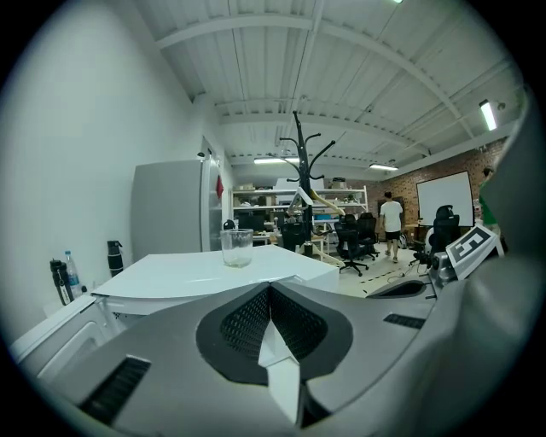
[INFO] distance from camera to the spot at <265, 177>: 3.68 m
[INFO] nearest pick (the spot at <283, 167>, the spot at <190, 224>): The spot at <190, 224>
[INFO] nearest pick (the spot at <339, 118>, the spot at <160, 163>): The spot at <160, 163>
[INFO] the spot at <263, 173> distance to camera: 3.66 m
[INFO] distance from camera to the spot at <187, 221>: 0.65 m
